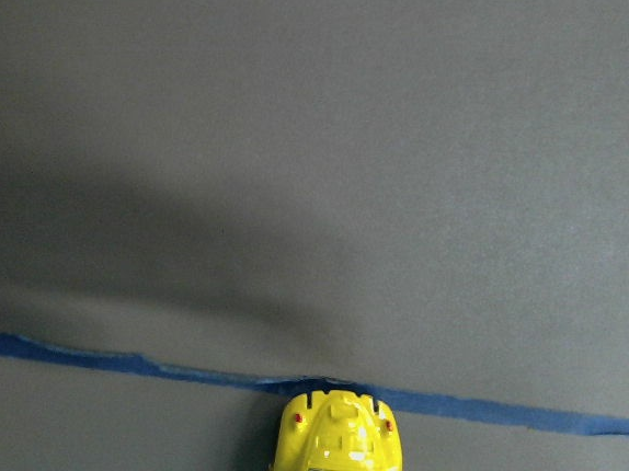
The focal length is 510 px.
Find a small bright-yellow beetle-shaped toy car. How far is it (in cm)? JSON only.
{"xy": [338, 429], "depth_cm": 17.3}
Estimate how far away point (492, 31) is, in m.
0.169
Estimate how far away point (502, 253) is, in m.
0.185
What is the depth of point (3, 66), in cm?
16.6
